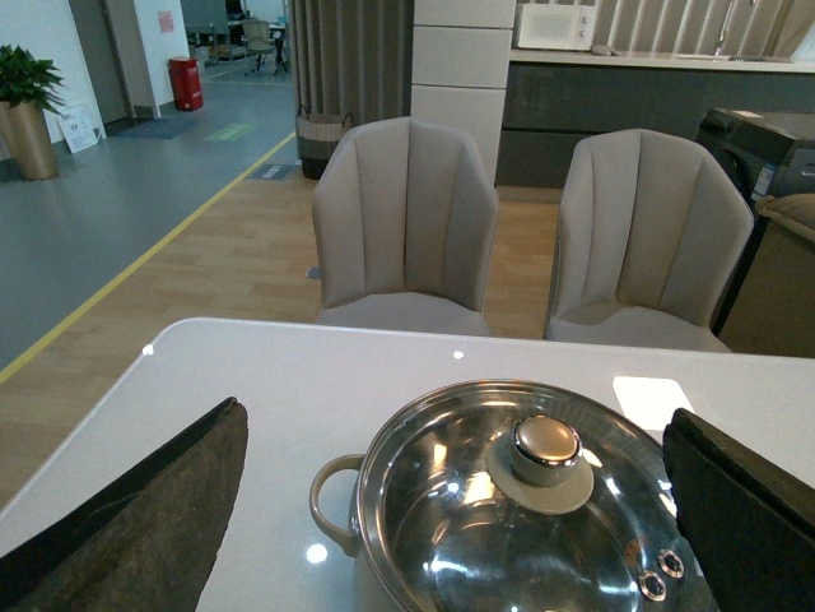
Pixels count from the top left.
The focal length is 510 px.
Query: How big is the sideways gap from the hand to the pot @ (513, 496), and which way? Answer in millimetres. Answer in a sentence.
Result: The left/right gap between the gripper fingers and the pot @ (513, 496) measures 58 millimetres right.
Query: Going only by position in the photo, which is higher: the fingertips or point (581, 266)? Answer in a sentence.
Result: In the photo, point (581, 266) appears higher than the fingertips.
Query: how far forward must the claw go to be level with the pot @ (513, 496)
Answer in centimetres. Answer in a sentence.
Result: The forward offset of the pot @ (513, 496) from the gripper's fingertips along the gripper's axis is 13.8 centimetres.
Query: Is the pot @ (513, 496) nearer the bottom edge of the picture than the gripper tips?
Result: Yes.
